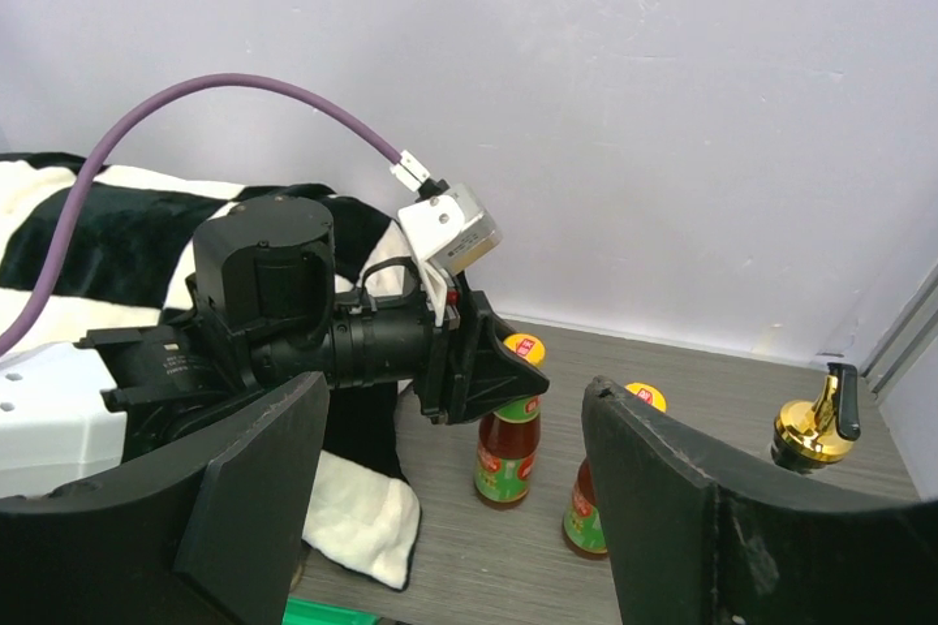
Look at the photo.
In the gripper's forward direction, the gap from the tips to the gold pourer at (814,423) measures 6 cm.
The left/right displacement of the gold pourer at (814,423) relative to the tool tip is 18 cm to the right.
